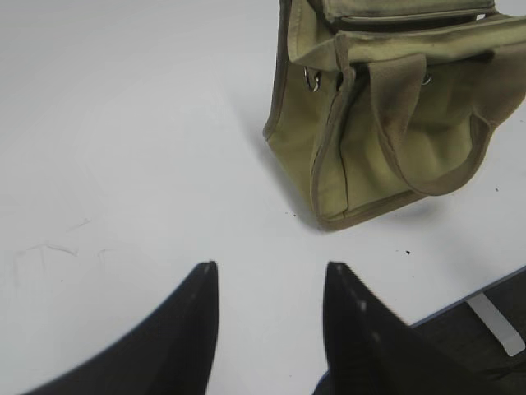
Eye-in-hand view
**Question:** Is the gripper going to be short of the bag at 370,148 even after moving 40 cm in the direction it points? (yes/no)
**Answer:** No.

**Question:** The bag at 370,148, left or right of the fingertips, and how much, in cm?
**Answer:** 8.4 right

